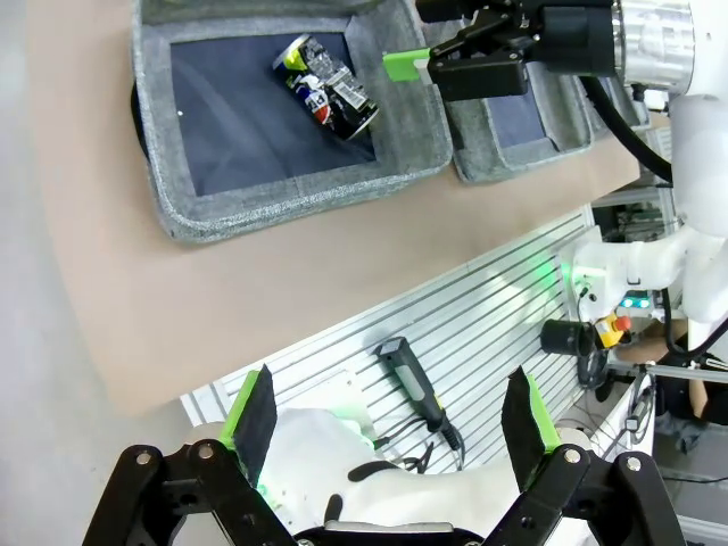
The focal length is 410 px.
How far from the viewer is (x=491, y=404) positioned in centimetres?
77.9

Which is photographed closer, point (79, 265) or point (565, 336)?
point (79, 265)

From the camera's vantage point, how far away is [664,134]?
47.66 inches

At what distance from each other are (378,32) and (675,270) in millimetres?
740

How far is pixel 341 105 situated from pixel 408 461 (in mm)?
600

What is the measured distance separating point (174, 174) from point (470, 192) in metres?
0.431

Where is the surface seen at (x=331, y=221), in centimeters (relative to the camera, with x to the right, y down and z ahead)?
(-2.8, -6.9, 46.4)

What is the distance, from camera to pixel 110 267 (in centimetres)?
32.1

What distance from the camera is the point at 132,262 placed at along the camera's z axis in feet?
1.093

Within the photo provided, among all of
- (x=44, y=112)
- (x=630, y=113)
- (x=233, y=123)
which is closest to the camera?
(x=44, y=112)

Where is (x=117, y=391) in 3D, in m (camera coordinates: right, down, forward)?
(-0.214, 0.098, 0.320)

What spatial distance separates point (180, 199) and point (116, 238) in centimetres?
7.2

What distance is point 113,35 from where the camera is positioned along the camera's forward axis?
31.2cm

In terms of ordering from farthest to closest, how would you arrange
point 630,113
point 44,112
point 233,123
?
point 630,113, point 233,123, point 44,112

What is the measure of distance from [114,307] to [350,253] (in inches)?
10.53

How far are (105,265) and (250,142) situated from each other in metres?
0.192

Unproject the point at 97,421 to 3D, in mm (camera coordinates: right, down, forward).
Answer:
(-689, 370, 907)

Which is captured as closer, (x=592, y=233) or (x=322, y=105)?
(x=322, y=105)

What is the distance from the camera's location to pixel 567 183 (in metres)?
0.752

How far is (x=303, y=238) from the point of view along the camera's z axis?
0.443 metres

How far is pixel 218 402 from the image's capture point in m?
0.509

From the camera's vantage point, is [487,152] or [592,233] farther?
[592,233]

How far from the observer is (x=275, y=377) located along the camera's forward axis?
554 mm
